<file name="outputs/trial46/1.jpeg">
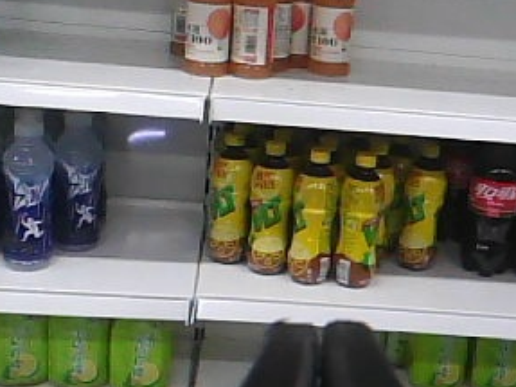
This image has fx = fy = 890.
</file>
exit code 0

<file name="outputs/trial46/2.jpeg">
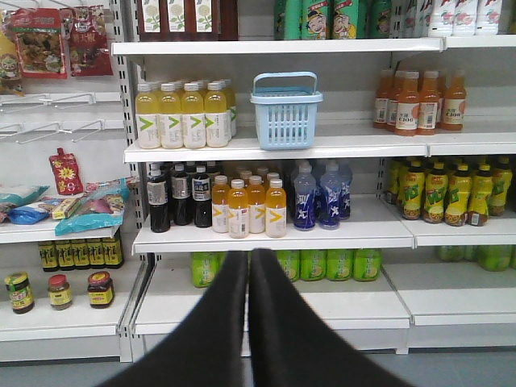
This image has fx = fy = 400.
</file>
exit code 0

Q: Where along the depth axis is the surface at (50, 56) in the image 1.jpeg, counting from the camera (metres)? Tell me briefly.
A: It's roughly 1.32 m from the lens.
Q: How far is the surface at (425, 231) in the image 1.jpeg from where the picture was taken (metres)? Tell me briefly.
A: I'd estimate 1.38 m.
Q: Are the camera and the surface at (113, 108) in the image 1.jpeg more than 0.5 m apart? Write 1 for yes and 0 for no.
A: 1
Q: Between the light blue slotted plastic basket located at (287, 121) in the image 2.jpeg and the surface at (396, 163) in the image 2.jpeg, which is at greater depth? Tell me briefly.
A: The surface at (396, 163) in the image 2.jpeg sits farther back.
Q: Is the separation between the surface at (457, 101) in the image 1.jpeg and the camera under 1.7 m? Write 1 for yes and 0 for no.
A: 1
